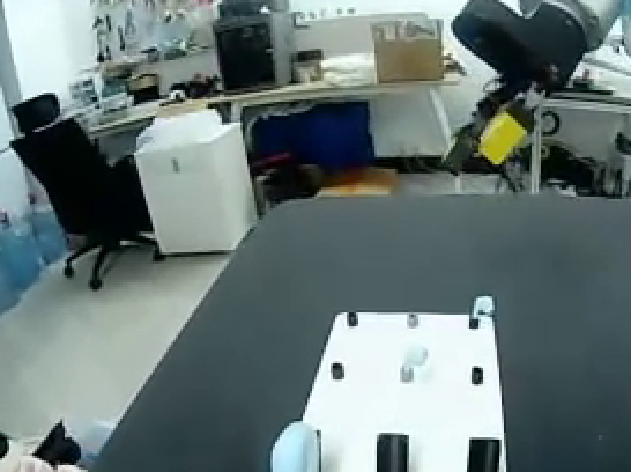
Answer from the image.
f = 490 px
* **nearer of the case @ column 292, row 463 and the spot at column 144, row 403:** The case @ column 292, row 463.
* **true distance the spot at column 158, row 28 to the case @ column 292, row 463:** 3.6 m.
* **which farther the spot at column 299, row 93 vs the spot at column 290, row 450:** The spot at column 299, row 93.
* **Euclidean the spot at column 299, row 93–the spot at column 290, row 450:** 2.6 m.
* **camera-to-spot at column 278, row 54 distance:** 2.7 m.
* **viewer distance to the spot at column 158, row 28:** 3.2 m.
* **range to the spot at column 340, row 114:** 2.9 m.
